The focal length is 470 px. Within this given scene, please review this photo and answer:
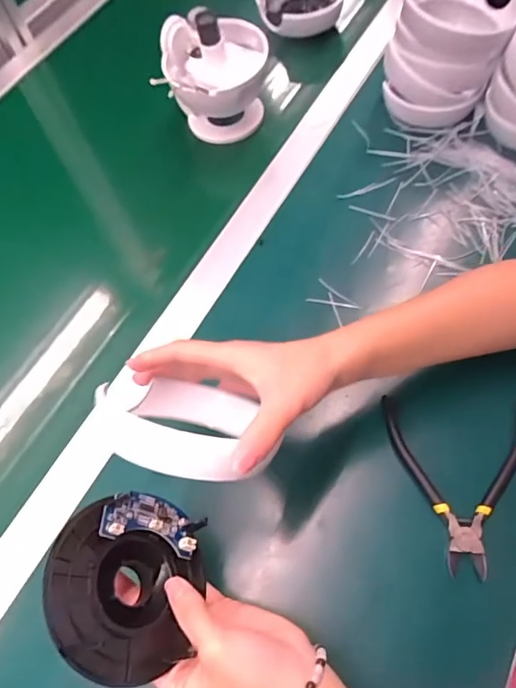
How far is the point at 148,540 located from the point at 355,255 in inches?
13.41

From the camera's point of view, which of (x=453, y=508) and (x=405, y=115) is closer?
(x=453, y=508)

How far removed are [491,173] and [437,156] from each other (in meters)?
0.064

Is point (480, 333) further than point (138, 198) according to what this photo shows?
No

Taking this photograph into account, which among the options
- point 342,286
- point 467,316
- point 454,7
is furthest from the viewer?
point 454,7

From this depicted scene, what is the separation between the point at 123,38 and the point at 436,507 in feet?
3.041

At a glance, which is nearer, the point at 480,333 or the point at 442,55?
the point at 480,333

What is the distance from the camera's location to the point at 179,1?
0.963 meters

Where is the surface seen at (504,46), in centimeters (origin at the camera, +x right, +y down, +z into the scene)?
(25.9, -30.7, 51.4)

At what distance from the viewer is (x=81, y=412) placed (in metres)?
1.058

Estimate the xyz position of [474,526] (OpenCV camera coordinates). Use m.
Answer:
(0.165, 0.139, 0.336)

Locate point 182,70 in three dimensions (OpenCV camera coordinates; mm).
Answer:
(-83, -305, 578)

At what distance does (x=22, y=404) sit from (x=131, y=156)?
0.554 meters

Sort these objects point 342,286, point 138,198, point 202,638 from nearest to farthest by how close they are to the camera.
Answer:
1. point 202,638
2. point 342,286
3. point 138,198

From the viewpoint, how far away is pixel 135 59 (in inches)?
36.66

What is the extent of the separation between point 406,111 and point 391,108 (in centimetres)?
2.7

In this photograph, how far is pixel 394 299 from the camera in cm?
46.4

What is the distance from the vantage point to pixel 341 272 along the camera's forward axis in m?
0.486

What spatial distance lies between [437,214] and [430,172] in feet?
0.207

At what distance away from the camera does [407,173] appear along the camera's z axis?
0.543 metres

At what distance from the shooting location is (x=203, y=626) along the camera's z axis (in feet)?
0.842

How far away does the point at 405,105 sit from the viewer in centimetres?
56.7

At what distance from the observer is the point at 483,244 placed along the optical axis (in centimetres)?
47.8
